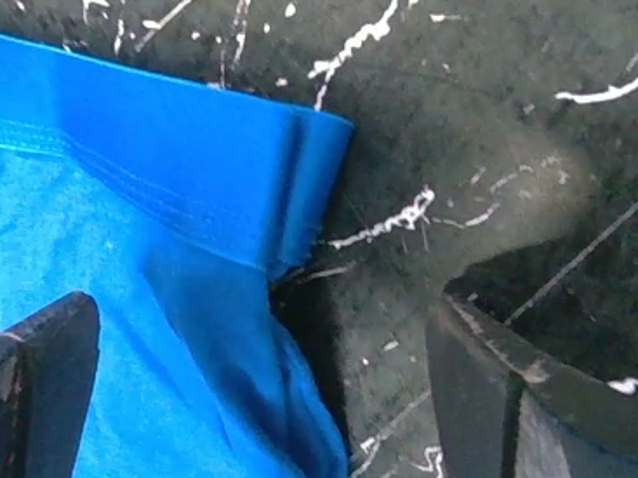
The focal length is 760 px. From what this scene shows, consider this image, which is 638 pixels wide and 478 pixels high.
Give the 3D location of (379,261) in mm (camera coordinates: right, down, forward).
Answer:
(13, 5, 159)

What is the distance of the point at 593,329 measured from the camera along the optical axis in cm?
13.8

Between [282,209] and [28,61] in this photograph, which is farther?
[28,61]

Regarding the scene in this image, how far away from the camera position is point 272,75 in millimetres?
158

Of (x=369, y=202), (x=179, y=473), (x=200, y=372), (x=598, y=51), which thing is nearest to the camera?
(x=598, y=51)

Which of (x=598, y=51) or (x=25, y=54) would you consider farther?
(x=25, y=54)

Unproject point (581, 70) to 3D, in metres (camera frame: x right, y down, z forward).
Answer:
(0.043, -0.028, 0.125)

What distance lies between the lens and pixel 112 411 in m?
0.21

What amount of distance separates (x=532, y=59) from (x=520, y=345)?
0.05 meters

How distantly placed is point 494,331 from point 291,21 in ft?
0.24

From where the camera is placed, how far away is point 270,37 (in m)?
0.15

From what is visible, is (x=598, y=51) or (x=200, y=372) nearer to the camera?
(x=598, y=51)

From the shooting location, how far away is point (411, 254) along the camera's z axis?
0.506ft

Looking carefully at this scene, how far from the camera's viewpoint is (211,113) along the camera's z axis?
0.16 meters

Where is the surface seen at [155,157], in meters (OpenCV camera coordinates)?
(-0.038, -0.019, 0.173)

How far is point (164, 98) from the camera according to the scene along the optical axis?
0.17 m

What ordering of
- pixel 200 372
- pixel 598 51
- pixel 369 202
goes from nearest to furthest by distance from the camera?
pixel 598 51
pixel 369 202
pixel 200 372

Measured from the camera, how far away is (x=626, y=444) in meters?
0.07

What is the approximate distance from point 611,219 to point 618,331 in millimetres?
21

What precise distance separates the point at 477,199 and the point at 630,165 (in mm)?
28

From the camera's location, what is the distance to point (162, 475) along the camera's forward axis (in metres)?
0.21

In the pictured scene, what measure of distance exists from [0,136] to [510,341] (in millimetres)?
151

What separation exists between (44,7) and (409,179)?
0.11 meters
